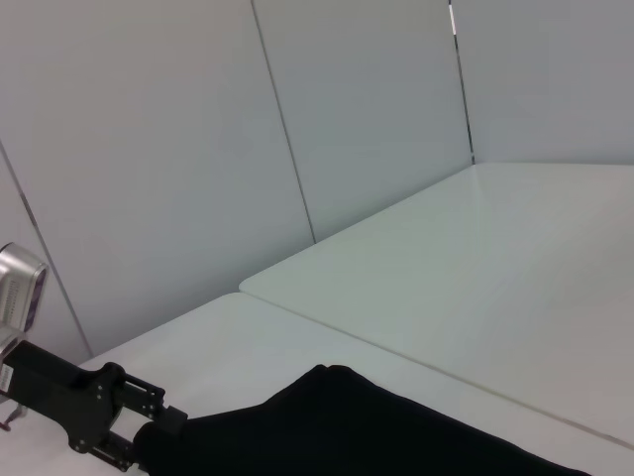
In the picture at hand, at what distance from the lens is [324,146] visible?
1018 millimetres

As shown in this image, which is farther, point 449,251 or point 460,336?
point 449,251

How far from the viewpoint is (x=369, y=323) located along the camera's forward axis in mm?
695

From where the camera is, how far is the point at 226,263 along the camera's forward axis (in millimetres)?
960

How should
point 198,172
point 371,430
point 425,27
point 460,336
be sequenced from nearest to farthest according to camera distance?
1. point 371,430
2. point 460,336
3. point 198,172
4. point 425,27

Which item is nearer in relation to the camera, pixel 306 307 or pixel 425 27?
pixel 306 307

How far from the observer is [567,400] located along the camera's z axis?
1.607 feet

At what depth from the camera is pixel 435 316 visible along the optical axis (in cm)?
67.1

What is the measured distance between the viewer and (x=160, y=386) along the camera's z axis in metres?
0.679

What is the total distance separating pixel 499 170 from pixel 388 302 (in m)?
0.521

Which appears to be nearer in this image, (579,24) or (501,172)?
(579,24)

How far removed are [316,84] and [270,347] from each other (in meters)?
0.478

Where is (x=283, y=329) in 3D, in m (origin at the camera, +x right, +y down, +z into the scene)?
(-0.048, 0.111, 0.737)

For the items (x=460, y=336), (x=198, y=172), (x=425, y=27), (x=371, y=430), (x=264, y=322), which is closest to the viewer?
(x=371, y=430)

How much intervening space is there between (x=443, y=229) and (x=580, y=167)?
11.89 inches

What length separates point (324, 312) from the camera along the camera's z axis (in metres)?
0.750

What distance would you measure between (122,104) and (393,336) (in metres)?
0.490

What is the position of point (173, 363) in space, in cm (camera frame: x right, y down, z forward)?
(-17.9, 14.9, 72.5)

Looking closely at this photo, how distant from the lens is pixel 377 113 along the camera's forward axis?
1064mm

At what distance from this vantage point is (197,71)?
2.875 feet

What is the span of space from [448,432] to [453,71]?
2.708 ft

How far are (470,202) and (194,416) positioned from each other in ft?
1.974

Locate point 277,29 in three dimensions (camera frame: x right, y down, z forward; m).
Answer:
(-0.070, -0.324, 0.929)
